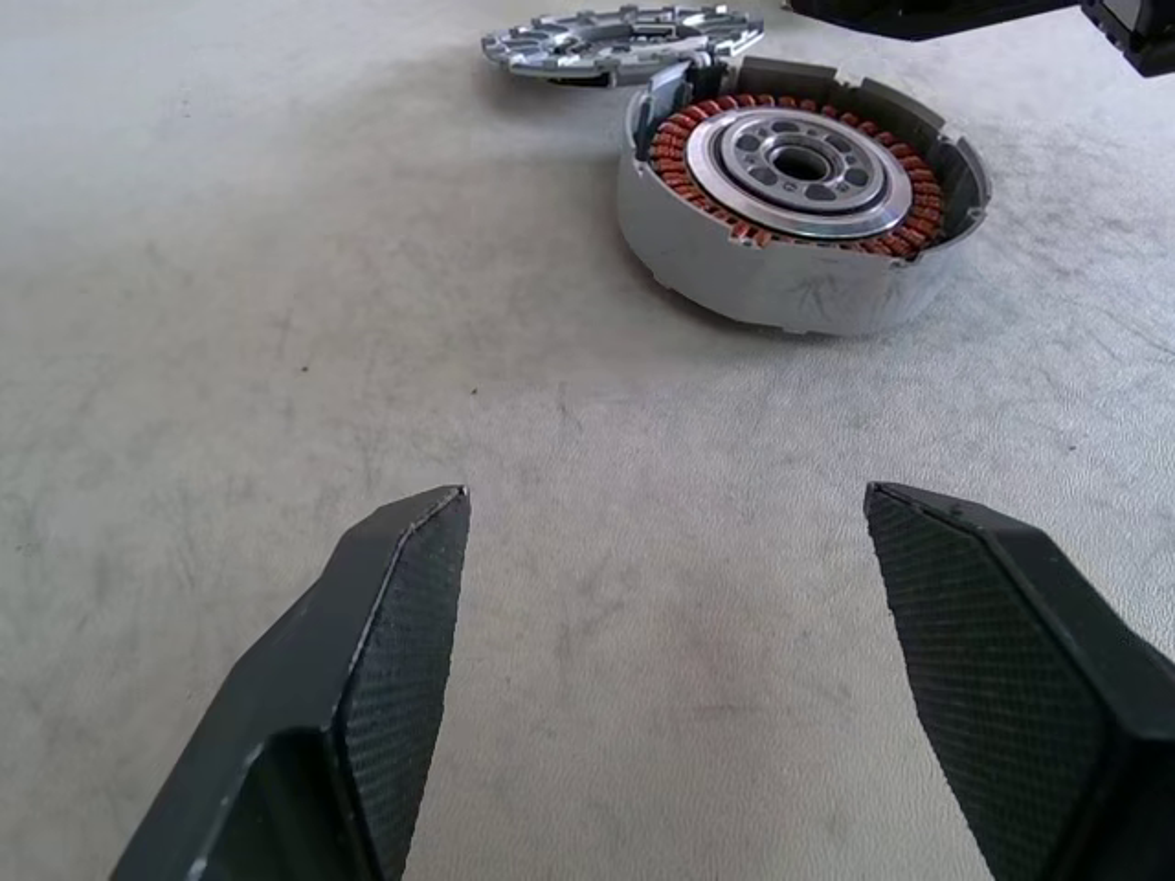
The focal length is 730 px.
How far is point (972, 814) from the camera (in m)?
0.074
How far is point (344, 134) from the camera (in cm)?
20.2
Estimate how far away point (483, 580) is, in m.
0.122
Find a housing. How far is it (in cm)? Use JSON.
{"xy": [790, 285], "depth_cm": 15.5}
